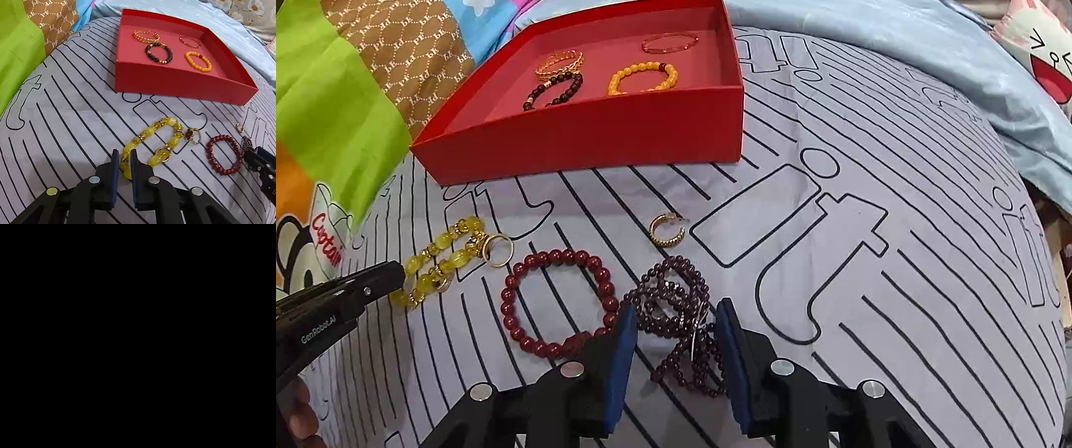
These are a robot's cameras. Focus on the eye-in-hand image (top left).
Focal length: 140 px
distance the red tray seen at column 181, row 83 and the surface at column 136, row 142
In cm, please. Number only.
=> 9.2
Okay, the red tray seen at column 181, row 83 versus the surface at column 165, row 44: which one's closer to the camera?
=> red tray seen at column 181, row 83
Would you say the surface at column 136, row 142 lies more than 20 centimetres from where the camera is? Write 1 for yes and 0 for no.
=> 0
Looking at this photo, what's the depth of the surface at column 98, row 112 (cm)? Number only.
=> 15.7
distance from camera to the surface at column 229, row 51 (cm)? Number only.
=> 24.3
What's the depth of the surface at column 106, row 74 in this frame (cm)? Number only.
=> 19.3
